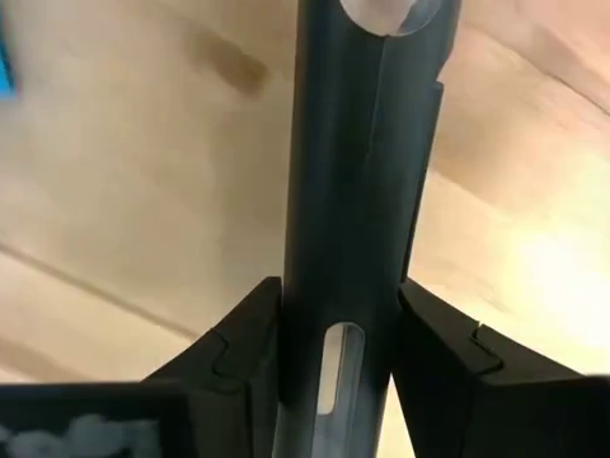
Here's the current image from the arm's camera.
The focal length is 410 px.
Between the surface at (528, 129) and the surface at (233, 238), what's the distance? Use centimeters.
About 9.1 cm
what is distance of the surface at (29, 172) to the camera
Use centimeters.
About 11.7 cm
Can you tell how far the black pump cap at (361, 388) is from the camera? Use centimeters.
There isn't a black pump cap in this view.
